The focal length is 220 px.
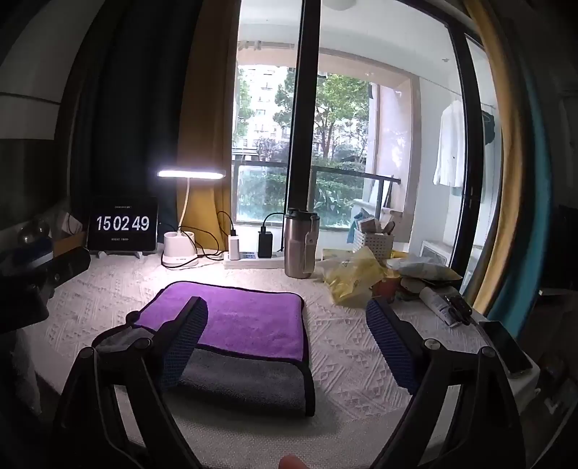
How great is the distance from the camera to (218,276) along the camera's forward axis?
52.5 cm

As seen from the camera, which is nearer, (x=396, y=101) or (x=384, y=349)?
(x=384, y=349)

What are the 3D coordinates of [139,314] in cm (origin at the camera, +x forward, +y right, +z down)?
(30.9, -25.2, 13.7)

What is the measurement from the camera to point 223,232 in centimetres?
64.1

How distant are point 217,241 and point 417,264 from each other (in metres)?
0.544

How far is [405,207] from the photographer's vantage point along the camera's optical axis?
2127 mm

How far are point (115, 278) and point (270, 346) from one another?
1.332 ft

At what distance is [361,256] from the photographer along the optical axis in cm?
43.3

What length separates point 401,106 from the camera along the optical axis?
1.990 m

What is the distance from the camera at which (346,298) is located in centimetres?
45.7

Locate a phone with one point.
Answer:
(506, 346)

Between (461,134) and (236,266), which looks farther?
(461,134)

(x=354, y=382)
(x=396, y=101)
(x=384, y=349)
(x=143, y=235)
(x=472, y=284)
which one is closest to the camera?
(x=384, y=349)

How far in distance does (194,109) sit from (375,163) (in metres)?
2.729

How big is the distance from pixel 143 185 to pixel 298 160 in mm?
522

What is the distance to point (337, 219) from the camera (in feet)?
8.776

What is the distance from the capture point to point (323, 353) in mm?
291

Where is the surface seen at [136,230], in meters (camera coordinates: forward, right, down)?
(0.569, -0.451, -0.016)
